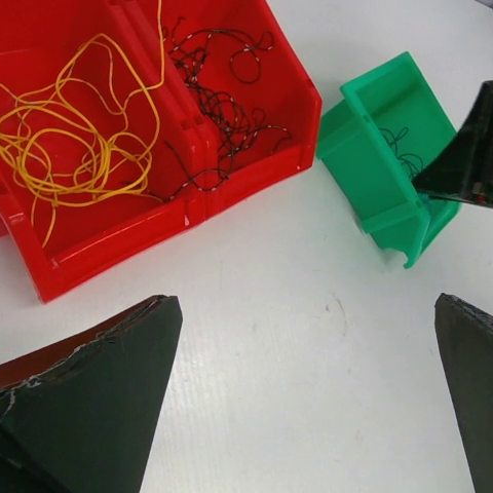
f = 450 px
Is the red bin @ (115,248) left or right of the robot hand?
left

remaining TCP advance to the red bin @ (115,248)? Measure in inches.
around 3.9 in

